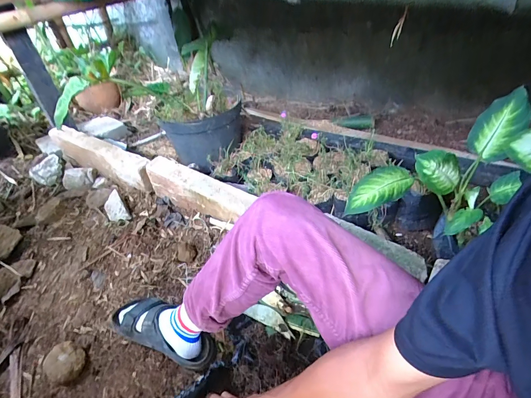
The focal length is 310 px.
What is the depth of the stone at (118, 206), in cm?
114.9
